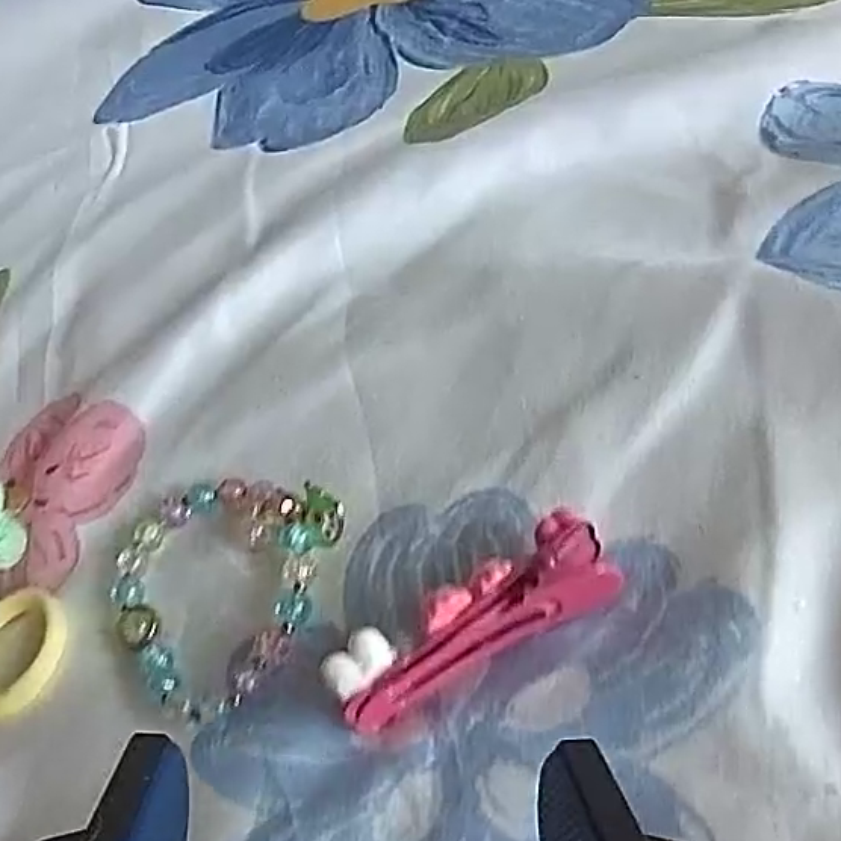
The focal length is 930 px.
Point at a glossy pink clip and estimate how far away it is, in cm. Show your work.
Position in the image: (515, 602)
Edges: (336, 693), (600, 546)
Size in the image = √((600 − 336)² + (693 − 546)²) = 302 px
Physical size ≈ 5.7 cm
Distance from the camera = focal length × physical size / size in the image = 930 × 5.7 / 302 = 17.6 cm
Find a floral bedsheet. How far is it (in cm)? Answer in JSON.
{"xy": [666, 8], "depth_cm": 29.9}
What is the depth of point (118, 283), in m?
0.32
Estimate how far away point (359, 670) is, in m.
0.17
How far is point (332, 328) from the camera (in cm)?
24.9
